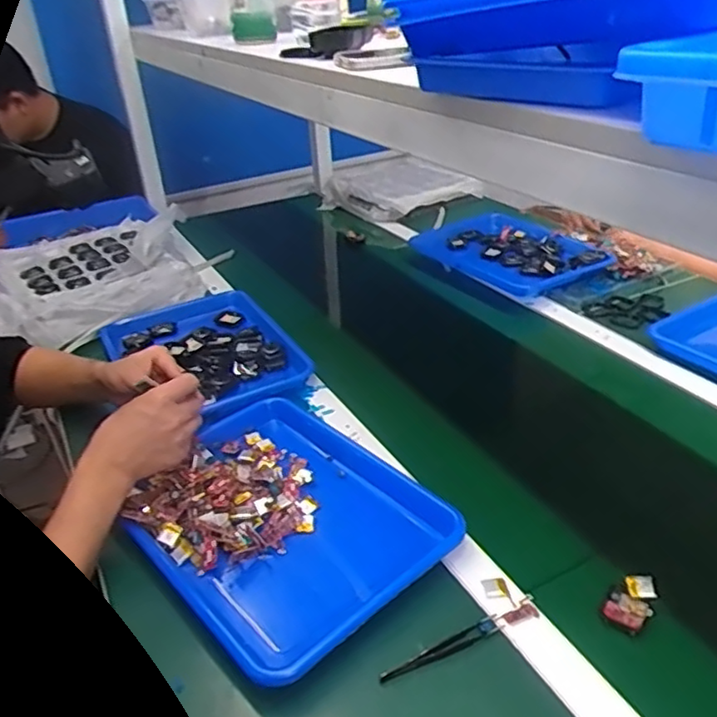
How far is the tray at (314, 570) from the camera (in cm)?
68.3
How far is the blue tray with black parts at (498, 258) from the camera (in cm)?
119.1
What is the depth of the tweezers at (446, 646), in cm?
55.3
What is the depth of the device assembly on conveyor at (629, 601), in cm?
57.7
